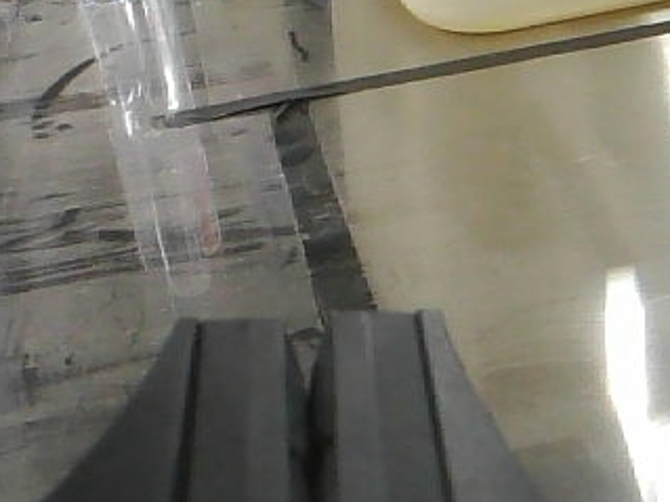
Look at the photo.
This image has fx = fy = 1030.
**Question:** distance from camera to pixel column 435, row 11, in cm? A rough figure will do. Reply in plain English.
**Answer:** Pixel column 435, row 11 sits about 47 cm away.

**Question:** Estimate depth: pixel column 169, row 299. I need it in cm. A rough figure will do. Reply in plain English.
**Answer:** Approximately 31 cm.

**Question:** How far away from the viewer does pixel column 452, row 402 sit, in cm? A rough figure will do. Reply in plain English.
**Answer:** Maybe 10 cm.

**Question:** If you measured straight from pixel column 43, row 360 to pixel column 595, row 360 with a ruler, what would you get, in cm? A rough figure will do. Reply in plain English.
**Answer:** Close to 15 cm.

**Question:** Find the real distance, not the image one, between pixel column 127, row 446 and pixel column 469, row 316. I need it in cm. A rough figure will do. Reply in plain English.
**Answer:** Around 20 cm.

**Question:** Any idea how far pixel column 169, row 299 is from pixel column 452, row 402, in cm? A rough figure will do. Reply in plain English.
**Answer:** roughly 22 cm

